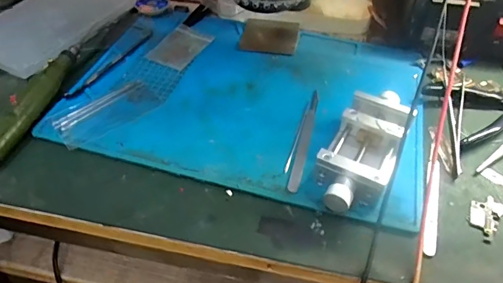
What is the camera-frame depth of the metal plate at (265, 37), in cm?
48.7
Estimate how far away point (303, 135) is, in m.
0.367
